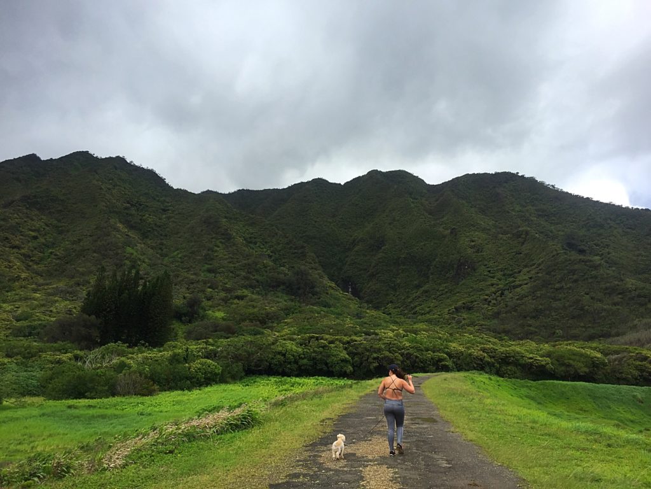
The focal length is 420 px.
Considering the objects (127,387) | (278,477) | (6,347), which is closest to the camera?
(278,477)

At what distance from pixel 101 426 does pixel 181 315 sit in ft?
185

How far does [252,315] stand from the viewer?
234ft

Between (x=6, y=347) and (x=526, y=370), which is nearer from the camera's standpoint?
(x=6, y=347)

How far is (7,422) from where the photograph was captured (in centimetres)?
1753

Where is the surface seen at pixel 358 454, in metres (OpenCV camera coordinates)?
(0.76, 4.86, 9.60)

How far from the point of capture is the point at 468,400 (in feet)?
70.8

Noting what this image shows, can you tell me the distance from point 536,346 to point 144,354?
166 feet

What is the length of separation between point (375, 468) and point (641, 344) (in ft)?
245

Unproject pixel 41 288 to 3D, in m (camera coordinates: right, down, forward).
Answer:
(-53.15, 8.14, 77.62)

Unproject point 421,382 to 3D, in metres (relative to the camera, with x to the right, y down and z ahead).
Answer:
(7.30, 10.51, 31.72)

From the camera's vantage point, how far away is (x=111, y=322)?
51.7m

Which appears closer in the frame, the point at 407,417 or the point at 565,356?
the point at 407,417

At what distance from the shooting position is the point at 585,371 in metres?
47.2

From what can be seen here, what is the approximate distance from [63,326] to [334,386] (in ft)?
117

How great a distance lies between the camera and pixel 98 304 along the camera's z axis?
173 ft

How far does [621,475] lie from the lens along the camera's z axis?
888 centimetres

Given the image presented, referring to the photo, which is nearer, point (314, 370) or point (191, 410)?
point (191, 410)

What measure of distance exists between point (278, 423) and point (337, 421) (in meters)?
2.10

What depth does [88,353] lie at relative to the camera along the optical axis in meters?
38.0

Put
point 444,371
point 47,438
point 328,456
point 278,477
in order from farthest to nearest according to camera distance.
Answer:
point 444,371 > point 47,438 > point 328,456 > point 278,477

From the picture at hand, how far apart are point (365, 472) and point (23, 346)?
41454mm

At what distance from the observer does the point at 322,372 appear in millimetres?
42312
